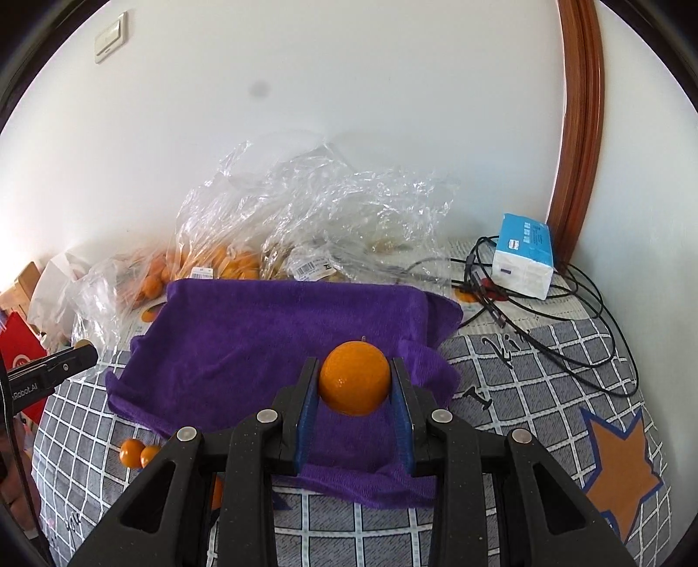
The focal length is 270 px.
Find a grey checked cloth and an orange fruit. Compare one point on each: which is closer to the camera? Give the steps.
Grey checked cloth: at (514, 388), depth ≈ 22.4 cm
Orange fruit: at (354, 373), depth ≈ 10.2 cm
Depths: 10.2 < 22.4
Answer: orange fruit
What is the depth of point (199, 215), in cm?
35.9
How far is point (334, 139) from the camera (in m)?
0.343
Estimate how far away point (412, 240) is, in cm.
36.9
